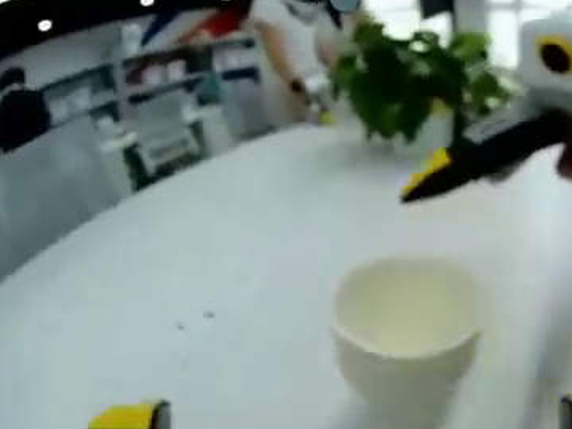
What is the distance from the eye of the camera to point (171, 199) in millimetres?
750

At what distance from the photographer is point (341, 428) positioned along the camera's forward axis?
19.8 cm

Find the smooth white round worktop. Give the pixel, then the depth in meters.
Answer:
(127, 346), 0.322 meters

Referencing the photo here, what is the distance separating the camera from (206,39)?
204.82 inches

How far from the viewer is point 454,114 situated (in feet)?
2.115

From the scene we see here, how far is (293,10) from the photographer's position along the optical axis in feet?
4.470

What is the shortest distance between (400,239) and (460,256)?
0.083 m

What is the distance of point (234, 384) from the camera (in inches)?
9.98

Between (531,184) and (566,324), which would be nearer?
(566,324)

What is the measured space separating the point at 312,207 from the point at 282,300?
230 millimetres

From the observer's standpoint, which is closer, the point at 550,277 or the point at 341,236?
the point at 550,277

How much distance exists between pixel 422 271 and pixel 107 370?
31.7cm

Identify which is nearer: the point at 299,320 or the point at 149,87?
the point at 299,320

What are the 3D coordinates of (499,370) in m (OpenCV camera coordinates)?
(0.160, 0.117, 0.202)

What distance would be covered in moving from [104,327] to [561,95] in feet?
1.624

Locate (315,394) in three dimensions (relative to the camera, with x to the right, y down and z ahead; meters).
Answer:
(0.018, 0.134, 0.230)

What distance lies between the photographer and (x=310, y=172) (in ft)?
2.352

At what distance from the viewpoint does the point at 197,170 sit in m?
0.943
